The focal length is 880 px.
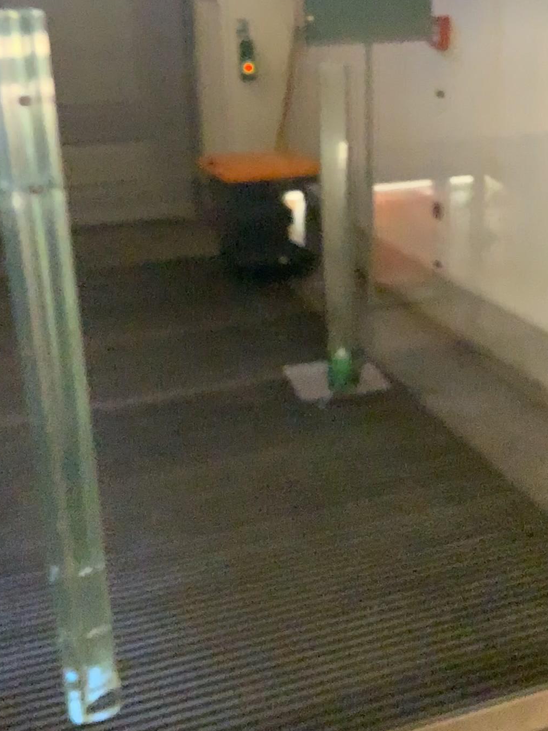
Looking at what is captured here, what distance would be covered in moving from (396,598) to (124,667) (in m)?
0.75

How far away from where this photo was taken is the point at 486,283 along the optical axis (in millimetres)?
3963

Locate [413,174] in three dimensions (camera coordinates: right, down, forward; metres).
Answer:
(0.71, -0.97, 4.39)

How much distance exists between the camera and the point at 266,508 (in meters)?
2.93

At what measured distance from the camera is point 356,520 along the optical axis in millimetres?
2841

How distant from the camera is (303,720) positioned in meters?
2.08

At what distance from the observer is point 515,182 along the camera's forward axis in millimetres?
3566

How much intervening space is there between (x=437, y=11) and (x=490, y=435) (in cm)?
197

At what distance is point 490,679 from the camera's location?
84.5 inches

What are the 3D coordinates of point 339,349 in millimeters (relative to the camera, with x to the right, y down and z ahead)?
(307, -75, 4103)

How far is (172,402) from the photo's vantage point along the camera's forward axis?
12.2 ft

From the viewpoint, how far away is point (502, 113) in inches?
140

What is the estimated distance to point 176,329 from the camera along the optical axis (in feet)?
15.1

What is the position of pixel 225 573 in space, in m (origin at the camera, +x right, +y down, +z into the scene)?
(-0.14, 0.60, 2.60)

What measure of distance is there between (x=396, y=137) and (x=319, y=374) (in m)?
1.48

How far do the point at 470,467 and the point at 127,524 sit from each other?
1197 mm

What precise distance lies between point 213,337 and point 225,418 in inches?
37.9
